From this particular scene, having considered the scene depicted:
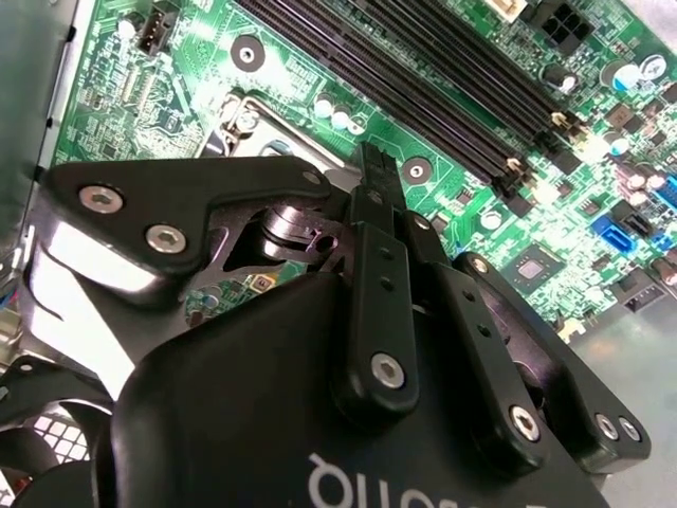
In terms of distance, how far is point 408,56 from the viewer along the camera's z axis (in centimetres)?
14.1

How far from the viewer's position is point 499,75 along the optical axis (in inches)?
5.46

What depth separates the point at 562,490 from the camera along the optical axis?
76 mm

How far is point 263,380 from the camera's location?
66 mm

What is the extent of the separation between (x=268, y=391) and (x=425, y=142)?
0.12 meters

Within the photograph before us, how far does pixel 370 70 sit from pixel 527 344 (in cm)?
9.9

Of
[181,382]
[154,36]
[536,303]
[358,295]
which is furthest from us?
[536,303]

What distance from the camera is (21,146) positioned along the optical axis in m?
0.17

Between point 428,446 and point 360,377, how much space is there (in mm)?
18

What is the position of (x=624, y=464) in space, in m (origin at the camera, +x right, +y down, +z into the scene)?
(0.063, 0.046, 0.091)

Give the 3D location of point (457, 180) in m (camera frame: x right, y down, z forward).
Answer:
(0.048, -0.029, 0.167)

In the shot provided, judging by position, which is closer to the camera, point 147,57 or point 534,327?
point 534,327

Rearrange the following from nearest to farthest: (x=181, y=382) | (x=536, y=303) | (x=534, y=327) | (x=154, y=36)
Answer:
(x=181, y=382), (x=534, y=327), (x=154, y=36), (x=536, y=303)

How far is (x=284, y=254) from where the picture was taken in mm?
120

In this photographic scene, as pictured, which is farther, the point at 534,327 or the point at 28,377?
the point at 28,377

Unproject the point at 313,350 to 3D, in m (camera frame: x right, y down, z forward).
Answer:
(-0.004, 0.018, 0.076)

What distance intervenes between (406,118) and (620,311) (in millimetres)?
145

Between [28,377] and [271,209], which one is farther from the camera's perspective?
[28,377]

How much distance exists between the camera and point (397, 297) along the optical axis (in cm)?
8.8

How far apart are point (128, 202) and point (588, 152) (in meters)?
0.16

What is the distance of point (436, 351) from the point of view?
0.300 feet

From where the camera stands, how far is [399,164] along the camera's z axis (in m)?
0.17

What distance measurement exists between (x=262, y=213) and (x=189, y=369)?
6.4cm
